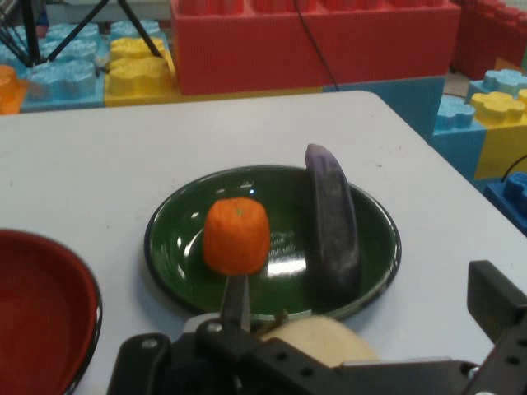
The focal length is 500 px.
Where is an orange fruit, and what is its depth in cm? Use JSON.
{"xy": [236, 234], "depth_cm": 41.7}
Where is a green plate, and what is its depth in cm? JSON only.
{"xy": [282, 287], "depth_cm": 42.8}
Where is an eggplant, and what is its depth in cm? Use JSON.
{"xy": [335, 271], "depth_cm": 40.3}
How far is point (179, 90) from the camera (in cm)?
105.8
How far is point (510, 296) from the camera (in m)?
0.144
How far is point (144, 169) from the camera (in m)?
0.588
